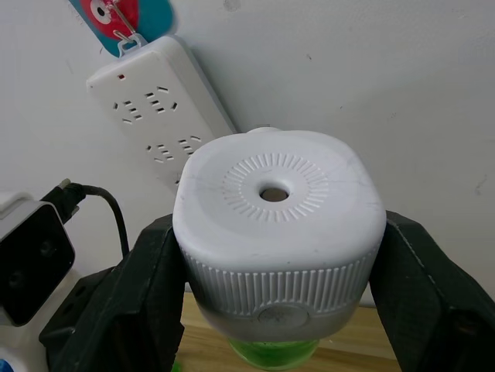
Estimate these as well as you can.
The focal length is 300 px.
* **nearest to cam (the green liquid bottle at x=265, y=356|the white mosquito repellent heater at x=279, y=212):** the white mosquito repellent heater
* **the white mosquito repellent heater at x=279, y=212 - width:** 0.050 m
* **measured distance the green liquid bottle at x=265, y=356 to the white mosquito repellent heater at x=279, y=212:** 0.056 m
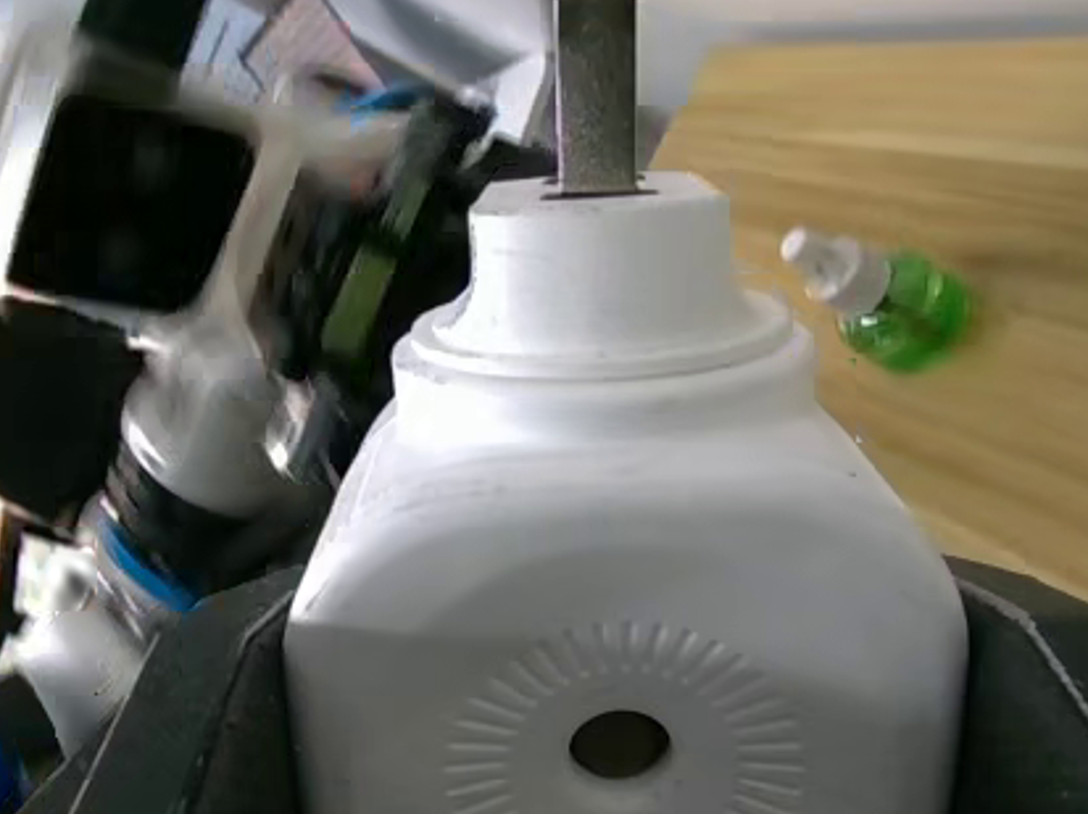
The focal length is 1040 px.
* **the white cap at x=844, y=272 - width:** 0.025 m
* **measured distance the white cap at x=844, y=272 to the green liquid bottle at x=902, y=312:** 0.030 m
